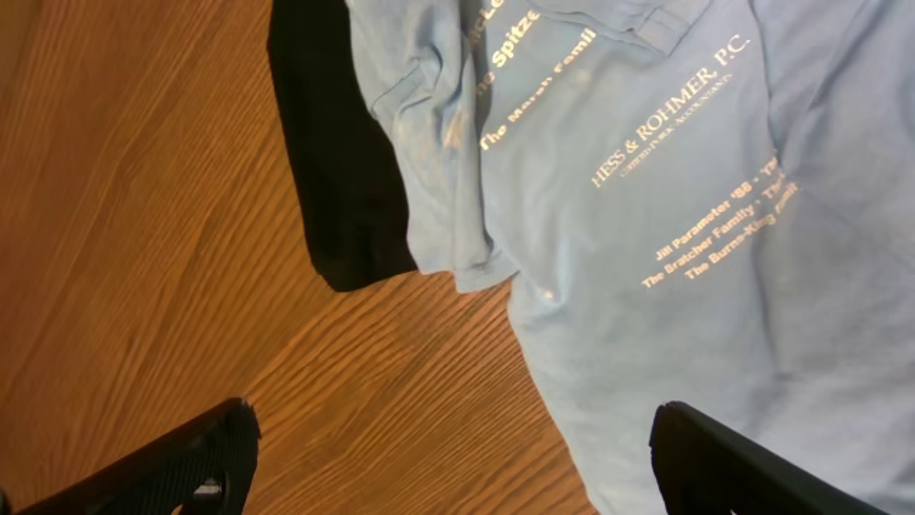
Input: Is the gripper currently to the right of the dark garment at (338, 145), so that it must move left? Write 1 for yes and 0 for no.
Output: 1
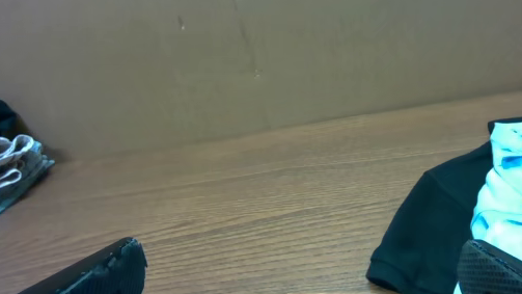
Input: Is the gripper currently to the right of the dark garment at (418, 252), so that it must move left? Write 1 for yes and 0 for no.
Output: 0
